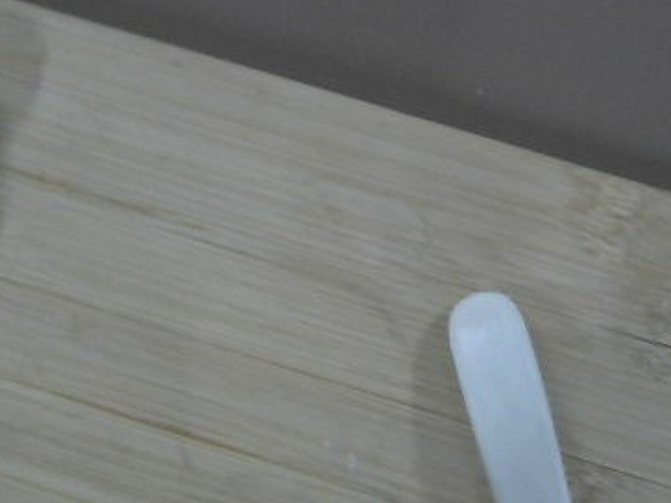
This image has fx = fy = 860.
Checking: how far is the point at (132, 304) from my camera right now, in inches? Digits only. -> 8.1
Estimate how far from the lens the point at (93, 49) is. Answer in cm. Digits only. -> 20.0
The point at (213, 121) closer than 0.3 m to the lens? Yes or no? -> yes
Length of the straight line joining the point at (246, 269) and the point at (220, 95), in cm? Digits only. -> 4.0
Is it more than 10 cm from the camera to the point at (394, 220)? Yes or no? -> yes
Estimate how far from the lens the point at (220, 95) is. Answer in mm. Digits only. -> 198
